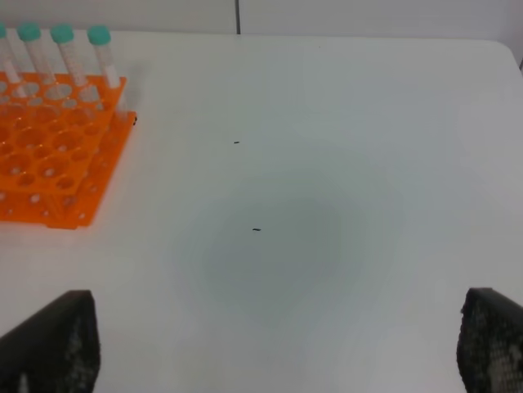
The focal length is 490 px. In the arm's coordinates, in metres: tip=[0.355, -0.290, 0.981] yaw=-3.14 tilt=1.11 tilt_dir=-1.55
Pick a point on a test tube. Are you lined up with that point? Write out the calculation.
Test tube: at (99, 34)
Spot straight below the gripper: below the picture
Offset right in the picture ≈ -0.163 m
Offset up in the picture ≈ 0.377 m
Picture right, in the arm's axes = (cos(yaw), sin(yaw)) = (cos(-3.14), sin(-3.14)) = (-1.000, -0.002)
Picture up, in the arm's axes = (-sin(yaw), cos(yaw)) = (0.002, -1.000)
Move = offset right * picture right + offset up * picture up = -0.163 * (-1.000, -0.002) + 0.377 * (0.002, -1.000) = (0.164, -0.377) m
Target = tip + move = (0.355, -0.290) + (0.164, -0.377) = (0.519, -0.667) m
Distance to move = sqrt(0.164^2 + (-0.377)^2) = 0.411 m
Lined up (within 0.02 m)? 0.411 >= 0.02, so no
